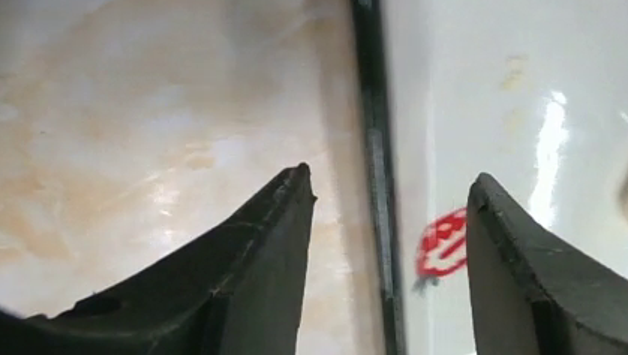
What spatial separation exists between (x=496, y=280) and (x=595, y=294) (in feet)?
0.061

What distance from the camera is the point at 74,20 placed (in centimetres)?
13.7

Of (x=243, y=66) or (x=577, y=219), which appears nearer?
(x=243, y=66)

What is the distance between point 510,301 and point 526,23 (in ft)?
0.334

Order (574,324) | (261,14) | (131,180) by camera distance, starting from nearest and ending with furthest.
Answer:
1. (574,324)
2. (261,14)
3. (131,180)

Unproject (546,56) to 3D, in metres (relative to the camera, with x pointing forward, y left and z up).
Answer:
(0.177, -0.066, 0.035)

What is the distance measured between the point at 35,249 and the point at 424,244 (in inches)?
4.52

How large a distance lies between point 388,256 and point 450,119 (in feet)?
0.169

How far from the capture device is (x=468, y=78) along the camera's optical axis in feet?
0.571

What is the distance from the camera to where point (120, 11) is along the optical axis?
0.138 meters

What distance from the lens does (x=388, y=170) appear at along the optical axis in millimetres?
188

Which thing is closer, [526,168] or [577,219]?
[526,168]

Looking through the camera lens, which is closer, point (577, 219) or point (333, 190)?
point (333, 190)

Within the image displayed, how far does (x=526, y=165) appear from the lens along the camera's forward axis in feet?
0.675

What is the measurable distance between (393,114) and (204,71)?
52 millimetres

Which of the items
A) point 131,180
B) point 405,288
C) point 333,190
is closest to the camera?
point 131,180

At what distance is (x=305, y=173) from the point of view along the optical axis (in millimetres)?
147

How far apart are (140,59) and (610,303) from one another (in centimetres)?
11.0

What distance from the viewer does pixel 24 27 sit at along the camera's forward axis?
0.135 meters

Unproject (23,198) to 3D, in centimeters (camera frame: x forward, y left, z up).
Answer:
(16.3, 6.9, -0.4)

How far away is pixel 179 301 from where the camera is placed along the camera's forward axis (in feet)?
0.261

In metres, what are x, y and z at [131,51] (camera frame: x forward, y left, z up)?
(0.145, 0.040, 0.028)

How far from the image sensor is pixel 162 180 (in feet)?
0.561
